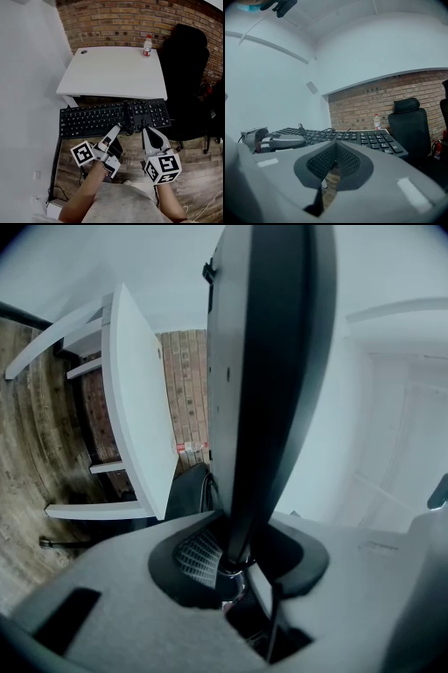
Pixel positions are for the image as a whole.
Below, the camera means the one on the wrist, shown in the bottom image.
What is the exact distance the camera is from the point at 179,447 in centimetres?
79.9

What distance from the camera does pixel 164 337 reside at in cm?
70.4

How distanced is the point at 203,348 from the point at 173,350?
8.12 inches

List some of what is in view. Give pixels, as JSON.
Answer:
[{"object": "keyboard", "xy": [271, 356]}]

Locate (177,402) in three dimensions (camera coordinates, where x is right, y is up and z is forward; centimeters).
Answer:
(-32.9, 33.5, 89.2)

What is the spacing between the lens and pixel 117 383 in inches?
10.08

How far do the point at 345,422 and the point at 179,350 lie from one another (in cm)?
179.9

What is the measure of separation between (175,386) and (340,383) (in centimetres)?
151.1

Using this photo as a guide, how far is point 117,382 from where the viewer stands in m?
0.256

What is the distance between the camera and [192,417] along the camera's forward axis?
3.141 feet

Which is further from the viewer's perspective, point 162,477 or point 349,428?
point 349,428

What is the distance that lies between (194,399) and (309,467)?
134.5cm

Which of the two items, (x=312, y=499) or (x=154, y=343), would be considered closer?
(x=154, y=343)

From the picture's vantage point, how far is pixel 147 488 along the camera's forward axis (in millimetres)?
386

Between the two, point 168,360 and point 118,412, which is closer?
point 118,412

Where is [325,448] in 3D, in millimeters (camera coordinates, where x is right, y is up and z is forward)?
(1131, 4, 1260)

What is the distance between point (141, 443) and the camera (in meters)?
0.386

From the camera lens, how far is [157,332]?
67.8cm
